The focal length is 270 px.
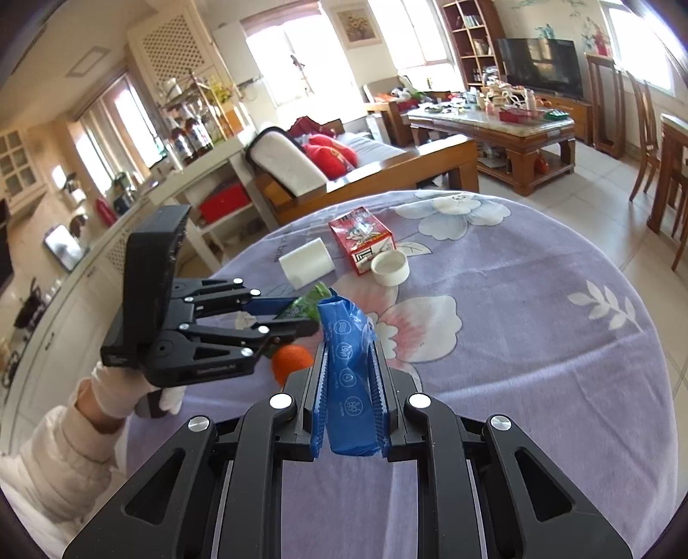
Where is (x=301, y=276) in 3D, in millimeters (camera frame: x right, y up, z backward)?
(-45, 14, -268)

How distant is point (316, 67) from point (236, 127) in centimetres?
201.7

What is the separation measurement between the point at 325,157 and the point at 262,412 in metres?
1.104

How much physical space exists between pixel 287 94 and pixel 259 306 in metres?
3.330

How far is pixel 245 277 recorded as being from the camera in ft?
1.113

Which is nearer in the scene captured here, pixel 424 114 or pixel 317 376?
pixel 317 376

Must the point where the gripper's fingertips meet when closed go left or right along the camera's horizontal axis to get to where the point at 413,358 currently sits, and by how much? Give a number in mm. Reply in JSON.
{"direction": "right", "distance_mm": 50}

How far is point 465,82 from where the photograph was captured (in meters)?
2.806

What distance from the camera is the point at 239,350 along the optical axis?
0.520ft

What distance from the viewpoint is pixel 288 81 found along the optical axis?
240.0 centimetres

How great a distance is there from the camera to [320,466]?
15.0 centimetres

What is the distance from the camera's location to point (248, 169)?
927mm

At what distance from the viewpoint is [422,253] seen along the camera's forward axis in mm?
262

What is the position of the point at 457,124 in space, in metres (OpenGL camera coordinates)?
(0.813, 1.197, -1.530)

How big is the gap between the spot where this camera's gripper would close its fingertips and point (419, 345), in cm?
8.6

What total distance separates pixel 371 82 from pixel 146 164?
2840 millimetres

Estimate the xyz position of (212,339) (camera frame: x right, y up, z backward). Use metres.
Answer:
(-0.089, -0.033, -0.160)

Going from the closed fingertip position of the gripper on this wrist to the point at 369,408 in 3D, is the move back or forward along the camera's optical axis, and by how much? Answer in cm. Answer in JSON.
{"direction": "back", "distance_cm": 2.6}

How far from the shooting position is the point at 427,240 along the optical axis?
272mm

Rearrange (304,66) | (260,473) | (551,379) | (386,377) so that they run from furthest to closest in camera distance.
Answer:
(304,66) → (551,379) → (386,377) → (260,473)

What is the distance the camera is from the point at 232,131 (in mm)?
1295

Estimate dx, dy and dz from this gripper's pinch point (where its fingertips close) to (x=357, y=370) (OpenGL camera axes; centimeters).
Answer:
(0.4, 0.1, 1.8)

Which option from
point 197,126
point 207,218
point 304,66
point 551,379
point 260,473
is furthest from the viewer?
point 304,66

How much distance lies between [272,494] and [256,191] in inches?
43.51

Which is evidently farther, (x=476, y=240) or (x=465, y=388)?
(x=476, y=240)

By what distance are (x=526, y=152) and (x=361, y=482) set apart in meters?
1.778
